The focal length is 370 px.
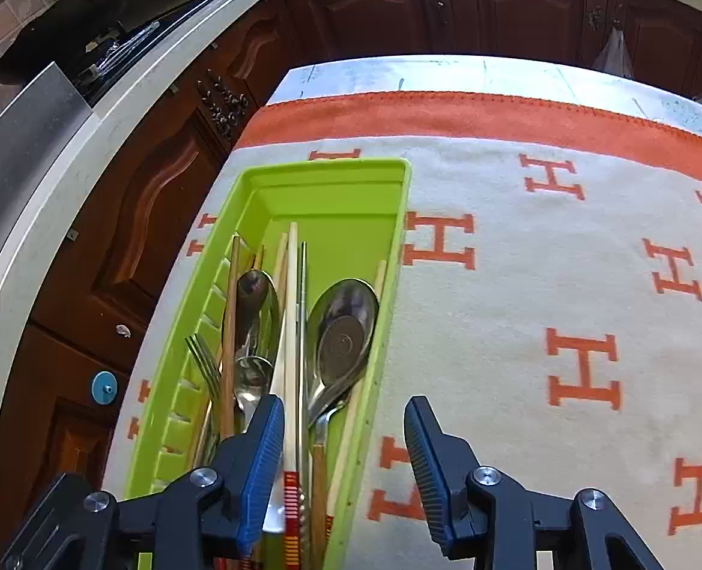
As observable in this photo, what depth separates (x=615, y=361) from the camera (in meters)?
0.167

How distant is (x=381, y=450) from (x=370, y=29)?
0.863m

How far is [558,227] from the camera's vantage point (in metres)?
0.219

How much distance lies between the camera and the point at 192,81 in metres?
0.426

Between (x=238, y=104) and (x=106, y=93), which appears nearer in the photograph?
(x=106, y=93)

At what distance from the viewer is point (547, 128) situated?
0.885 feet

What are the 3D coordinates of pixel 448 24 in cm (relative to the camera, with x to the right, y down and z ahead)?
(21.8, -59.1, 65.5)

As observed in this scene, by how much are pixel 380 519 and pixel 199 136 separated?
0.509 metres

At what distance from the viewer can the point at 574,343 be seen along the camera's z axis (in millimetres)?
179

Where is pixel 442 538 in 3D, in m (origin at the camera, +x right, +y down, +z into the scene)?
(0.020, 0.053, 0.063)

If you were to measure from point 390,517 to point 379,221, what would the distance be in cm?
18.3

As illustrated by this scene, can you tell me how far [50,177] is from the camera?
0.849 feet

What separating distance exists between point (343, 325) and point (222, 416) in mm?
80

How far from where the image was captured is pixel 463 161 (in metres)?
0.266

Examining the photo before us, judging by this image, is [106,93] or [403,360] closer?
[403,360]

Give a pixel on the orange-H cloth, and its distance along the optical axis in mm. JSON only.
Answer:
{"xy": [597, 266], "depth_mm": 198}

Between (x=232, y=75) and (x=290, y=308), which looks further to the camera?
(x=232, y=75)

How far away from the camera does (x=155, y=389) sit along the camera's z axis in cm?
17.1
